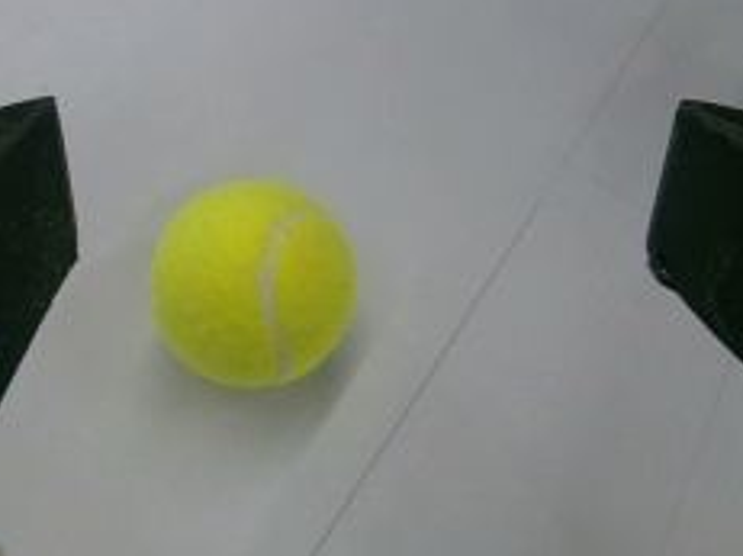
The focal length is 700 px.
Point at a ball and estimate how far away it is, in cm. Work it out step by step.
Position in the image: (255, 281)
Opposite edges: (254, 181), (254, 387)
Span in the image = 387 − 181 = 206 px
True span ≈ 6.2 cm
Distance from the camera = focal length × true span ÷ span in the image = 700 × 6.2 ÷ 206 = 21.1 cm
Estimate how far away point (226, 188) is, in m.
0.218
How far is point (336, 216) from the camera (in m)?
0.285
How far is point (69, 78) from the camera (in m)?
0.311
